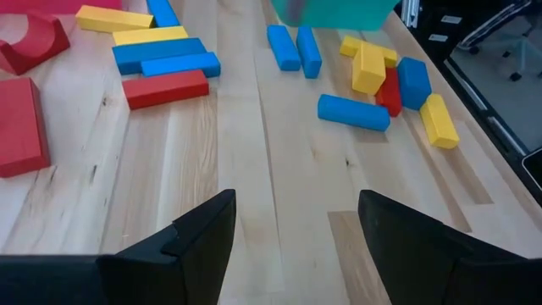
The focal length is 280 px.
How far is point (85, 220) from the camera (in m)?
0.19
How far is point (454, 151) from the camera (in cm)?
30.0
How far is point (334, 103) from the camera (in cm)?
28.6
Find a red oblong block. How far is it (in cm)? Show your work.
Location: (388, 96)
Endpoints: (376, 94), (399, 91)
Apparent size = √((399 − 376)² + (94 − 91)²) = 23 px
Physical size ≈ 2.7 cm
Depth = focal length × physical size ÷ apparent size = 280 × 2.7 ÷ 23 = 32.9 cm
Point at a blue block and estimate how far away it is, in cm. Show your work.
Location: (341, 110)
Endpoints: (317, 105), (389, 120)
Apparent size = √((389 − 317)² + (120 − 105)²) = 74 px
Physical size ≈ 7.8 cm
Depth = focal length × physical size ÷ apparent size = 280 × 7.8 ÷ 74 = 29.5 cm
